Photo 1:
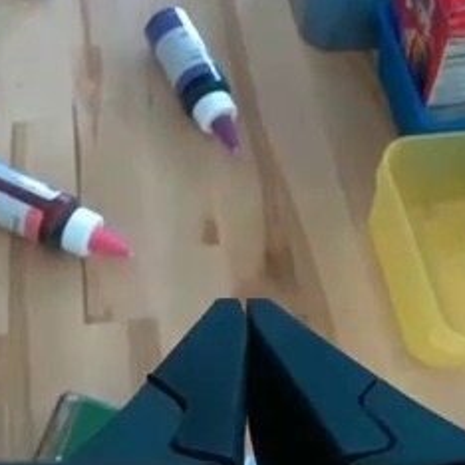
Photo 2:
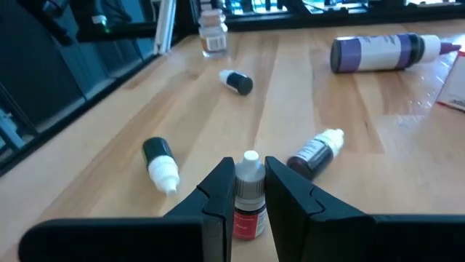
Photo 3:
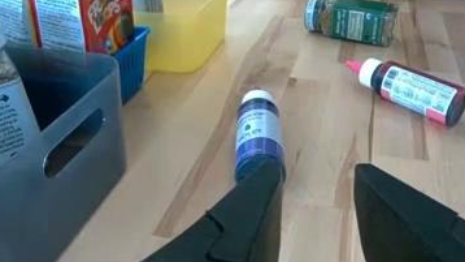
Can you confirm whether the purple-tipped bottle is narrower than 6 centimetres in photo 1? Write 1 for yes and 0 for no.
1
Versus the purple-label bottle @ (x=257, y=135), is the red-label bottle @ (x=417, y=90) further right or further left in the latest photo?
Right.
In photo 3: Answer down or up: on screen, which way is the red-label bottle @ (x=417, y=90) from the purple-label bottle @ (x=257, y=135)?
Up.
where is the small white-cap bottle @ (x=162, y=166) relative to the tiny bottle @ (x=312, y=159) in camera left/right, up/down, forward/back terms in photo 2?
8.9 centimetres to the left; 0.6 centimetres down; 0.8 centimetres forward.
